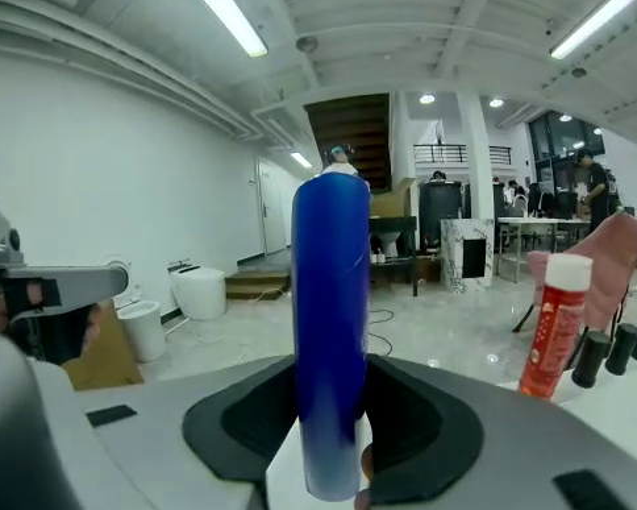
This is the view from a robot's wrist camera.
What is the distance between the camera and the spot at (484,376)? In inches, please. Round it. 31 inches.
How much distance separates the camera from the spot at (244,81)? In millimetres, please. 2135 millimetres.
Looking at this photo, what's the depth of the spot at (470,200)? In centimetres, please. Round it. 241 centimetres.
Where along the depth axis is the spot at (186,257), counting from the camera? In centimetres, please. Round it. 226 centimetres.
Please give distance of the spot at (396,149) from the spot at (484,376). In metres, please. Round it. 3.43 metres.
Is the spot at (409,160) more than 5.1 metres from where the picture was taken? Nope.
